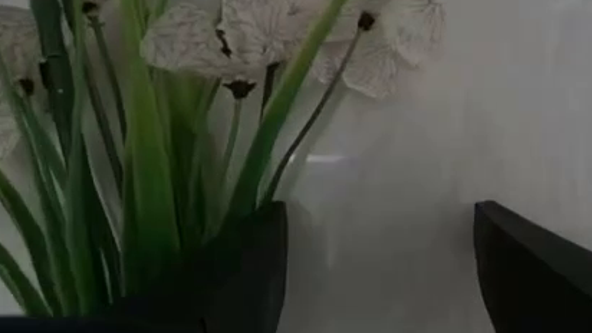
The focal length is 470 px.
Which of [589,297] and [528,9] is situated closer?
[589,297]

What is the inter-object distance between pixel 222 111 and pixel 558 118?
0.252 ft

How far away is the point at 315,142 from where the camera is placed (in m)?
0.11

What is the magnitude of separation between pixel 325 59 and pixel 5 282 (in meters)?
0.09

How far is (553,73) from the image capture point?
0.10m

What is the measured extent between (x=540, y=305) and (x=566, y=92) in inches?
1.90

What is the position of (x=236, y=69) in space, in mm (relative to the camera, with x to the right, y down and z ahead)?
(-13, -22, 107)

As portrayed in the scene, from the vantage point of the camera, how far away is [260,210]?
3.96 inches

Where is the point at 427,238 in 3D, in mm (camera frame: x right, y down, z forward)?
(30, 16, 104)

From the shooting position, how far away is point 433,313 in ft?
0.34

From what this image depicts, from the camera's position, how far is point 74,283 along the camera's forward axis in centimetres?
11.4

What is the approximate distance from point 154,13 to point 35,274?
7.1cm

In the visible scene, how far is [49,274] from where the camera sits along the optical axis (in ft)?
0.38

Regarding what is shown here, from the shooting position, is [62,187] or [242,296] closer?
[242,296]

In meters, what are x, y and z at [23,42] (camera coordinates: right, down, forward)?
(-0.064, -0.029, 0.113)

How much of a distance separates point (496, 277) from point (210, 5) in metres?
0.09

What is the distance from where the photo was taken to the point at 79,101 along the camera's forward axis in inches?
4.49

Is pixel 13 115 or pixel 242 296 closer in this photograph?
pixel 242 296

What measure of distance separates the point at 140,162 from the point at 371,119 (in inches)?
2.11

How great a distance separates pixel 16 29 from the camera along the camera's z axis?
4.45 inches

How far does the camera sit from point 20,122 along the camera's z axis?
0.376 ft
